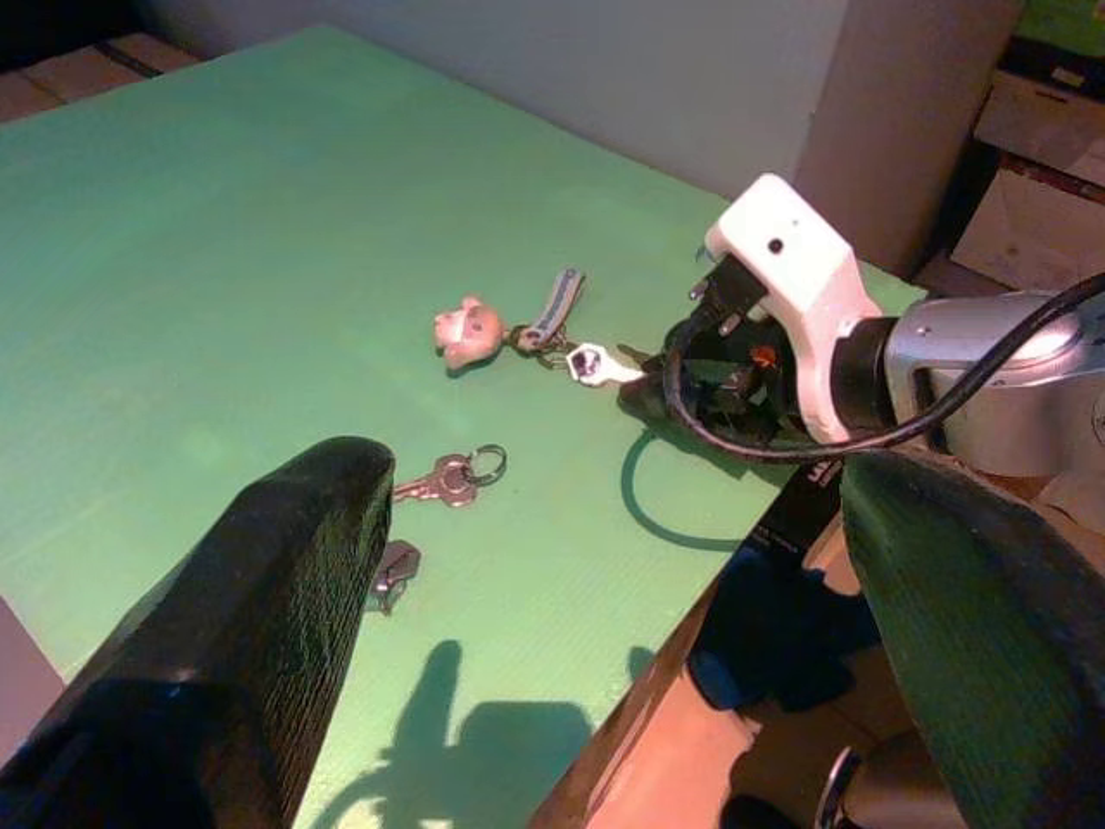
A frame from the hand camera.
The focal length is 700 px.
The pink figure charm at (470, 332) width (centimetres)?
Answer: Approx. 3.7 centimeters.
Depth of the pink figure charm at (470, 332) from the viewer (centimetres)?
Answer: Approx. 36.9 centimeters.
